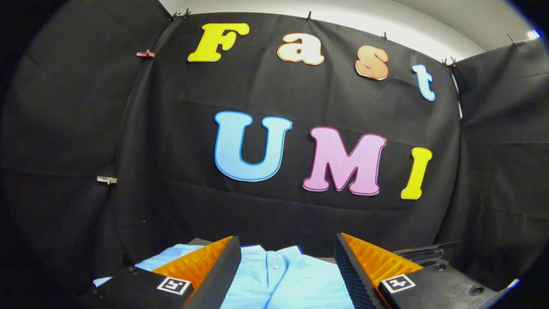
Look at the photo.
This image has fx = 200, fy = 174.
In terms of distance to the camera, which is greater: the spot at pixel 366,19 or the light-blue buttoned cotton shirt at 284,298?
the spot at pixel 366,19
